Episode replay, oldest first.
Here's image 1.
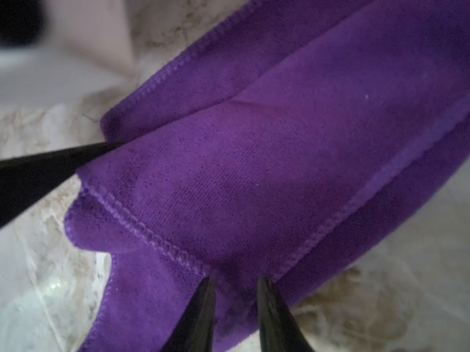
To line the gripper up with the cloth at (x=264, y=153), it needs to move 12 millimetres to the right.
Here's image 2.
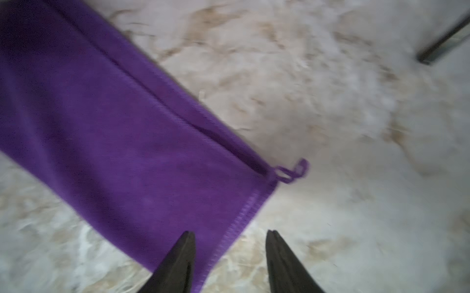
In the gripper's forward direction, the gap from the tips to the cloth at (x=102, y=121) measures 91 millimetres.
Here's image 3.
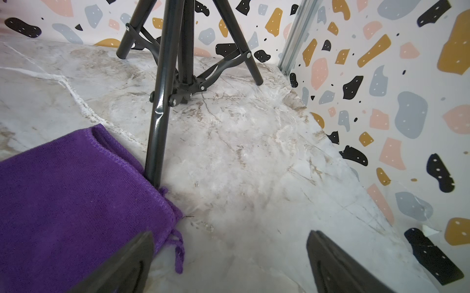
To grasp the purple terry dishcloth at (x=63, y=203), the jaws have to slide left.
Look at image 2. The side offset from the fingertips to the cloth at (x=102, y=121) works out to 129 millimetres to the left.
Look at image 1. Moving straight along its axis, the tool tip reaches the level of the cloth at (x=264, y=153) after 27 millimetres.
